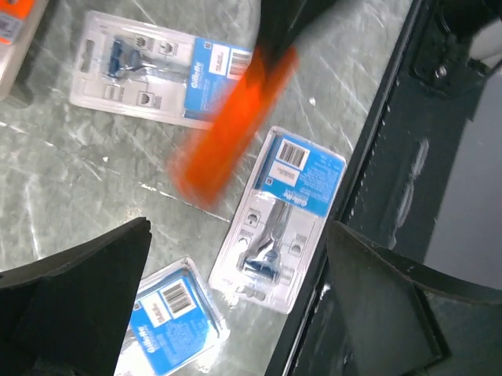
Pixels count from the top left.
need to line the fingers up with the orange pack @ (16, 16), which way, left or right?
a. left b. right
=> a
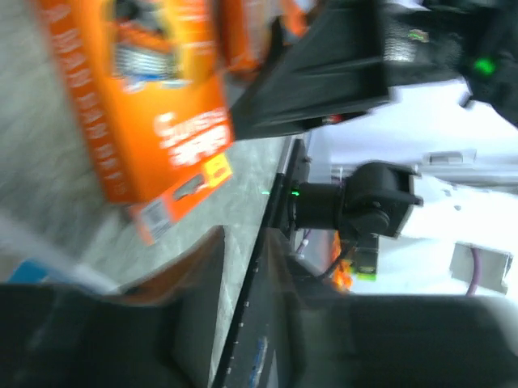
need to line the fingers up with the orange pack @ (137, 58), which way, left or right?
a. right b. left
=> b
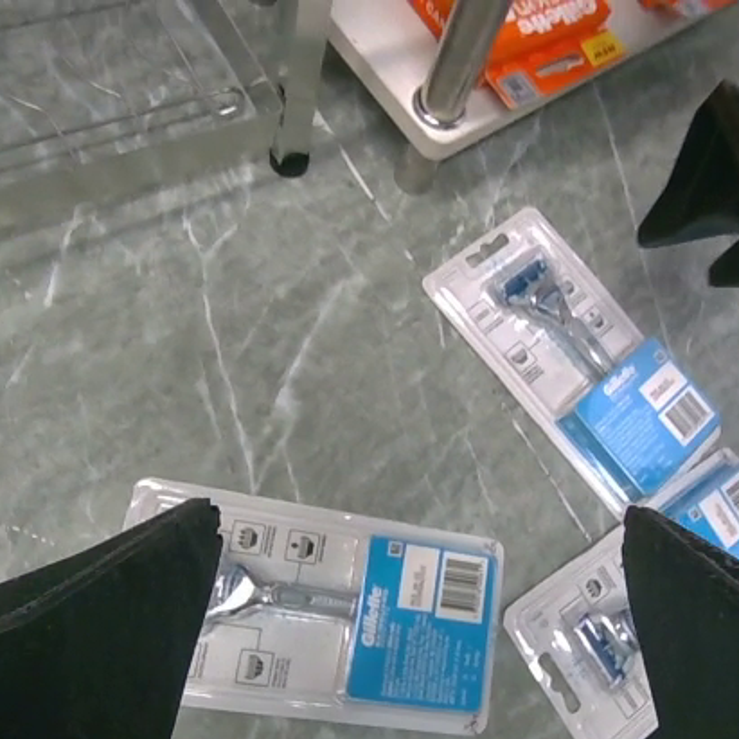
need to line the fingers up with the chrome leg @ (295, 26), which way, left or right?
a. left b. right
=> a
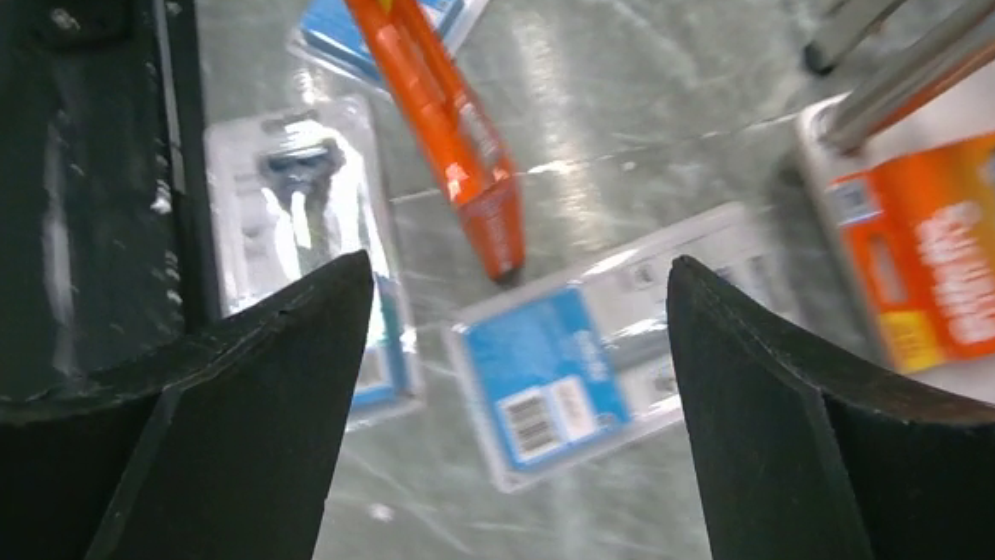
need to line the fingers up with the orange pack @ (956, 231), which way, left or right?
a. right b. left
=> a
